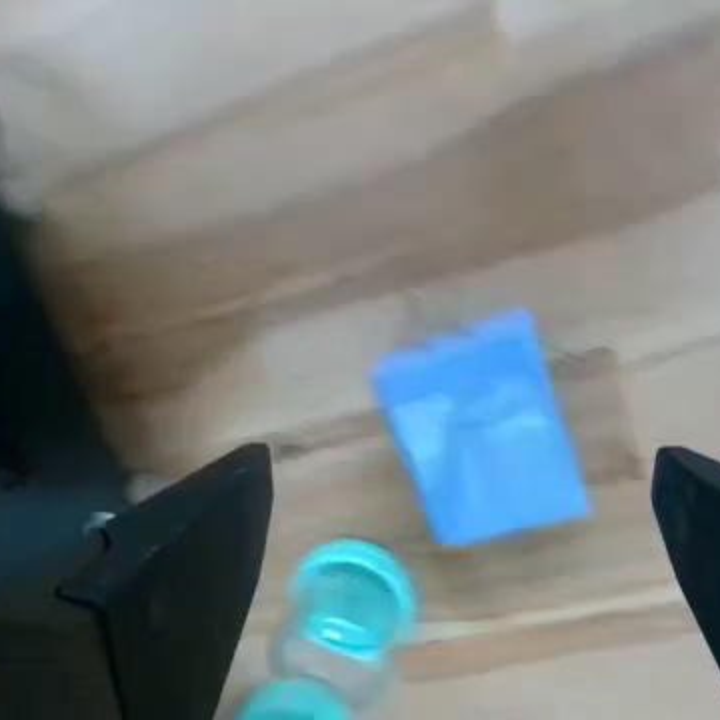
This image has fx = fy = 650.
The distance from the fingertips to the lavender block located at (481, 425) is 7cm.
